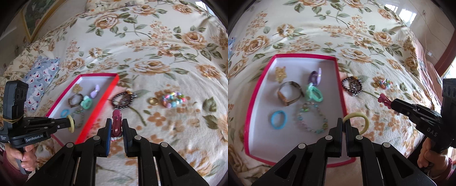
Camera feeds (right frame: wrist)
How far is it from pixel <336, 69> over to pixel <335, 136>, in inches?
It comes to 8.3 inches.

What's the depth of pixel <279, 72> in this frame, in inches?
Roughly 7.1 inches.

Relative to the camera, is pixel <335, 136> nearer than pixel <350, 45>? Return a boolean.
True

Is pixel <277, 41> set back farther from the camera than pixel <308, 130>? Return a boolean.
True

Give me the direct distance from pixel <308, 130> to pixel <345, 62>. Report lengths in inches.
Somewhere around 10.4 inches.

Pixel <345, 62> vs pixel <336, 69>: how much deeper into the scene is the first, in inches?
2.5 inches.

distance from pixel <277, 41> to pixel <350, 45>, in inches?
They're about 15.6 inches apart.

